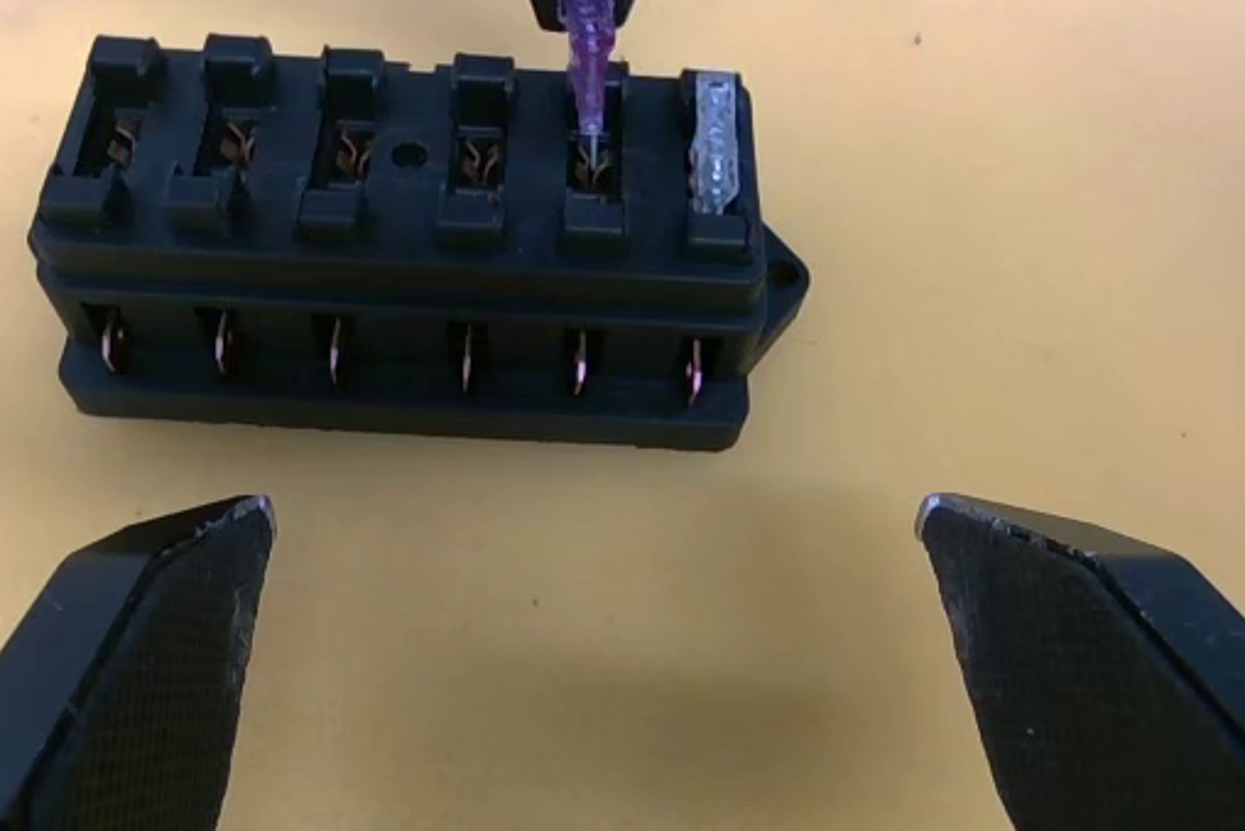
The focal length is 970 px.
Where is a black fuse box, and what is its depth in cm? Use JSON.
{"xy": [408, 261], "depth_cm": 11.3}
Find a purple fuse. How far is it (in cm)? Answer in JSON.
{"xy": [586, 50], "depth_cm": 10.9}
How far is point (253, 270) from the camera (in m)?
0.115
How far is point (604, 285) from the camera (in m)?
0.114
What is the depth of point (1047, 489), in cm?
12.7
